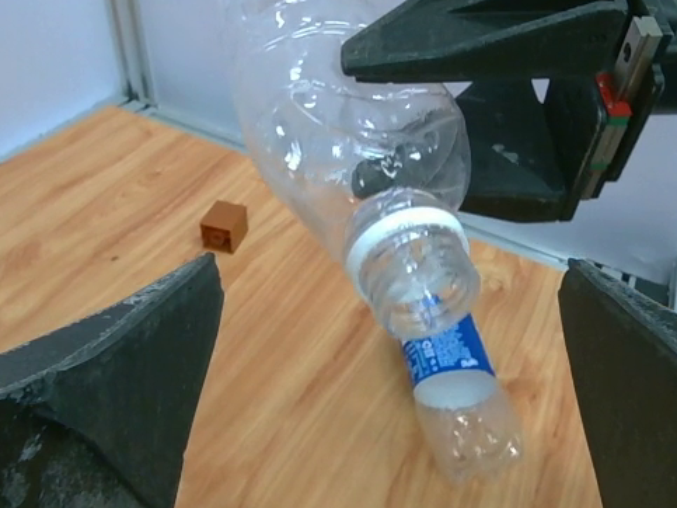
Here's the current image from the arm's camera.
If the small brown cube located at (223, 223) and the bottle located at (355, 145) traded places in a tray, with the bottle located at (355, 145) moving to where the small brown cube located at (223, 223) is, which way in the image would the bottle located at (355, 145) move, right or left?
Left
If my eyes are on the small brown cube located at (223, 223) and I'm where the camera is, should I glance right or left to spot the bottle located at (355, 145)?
Right
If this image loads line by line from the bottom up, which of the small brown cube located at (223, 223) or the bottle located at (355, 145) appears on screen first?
The small brown cube
